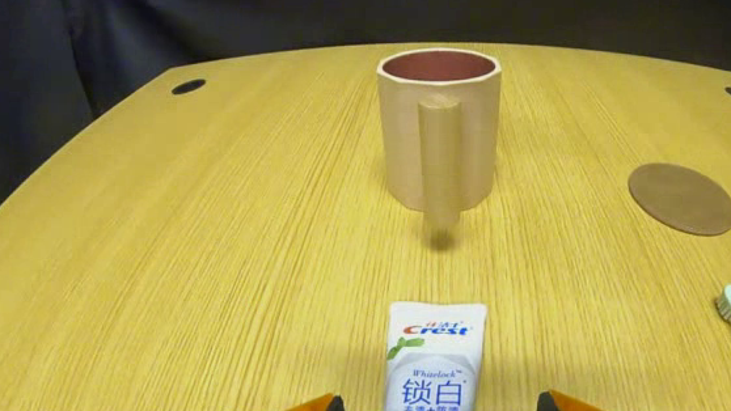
The vector from the surface at [727, 56] to the surface at [438, 113] has a length of 67.8 centimetres.
The image puts the surface at [165, 356] at a depth of 19.5 centimetres.
The surface at [333, 359] and the surface at [208, 375] are 6.6 centimetres apart.
The surface at [333, 359] is at a depth of 18.5 centimetres.
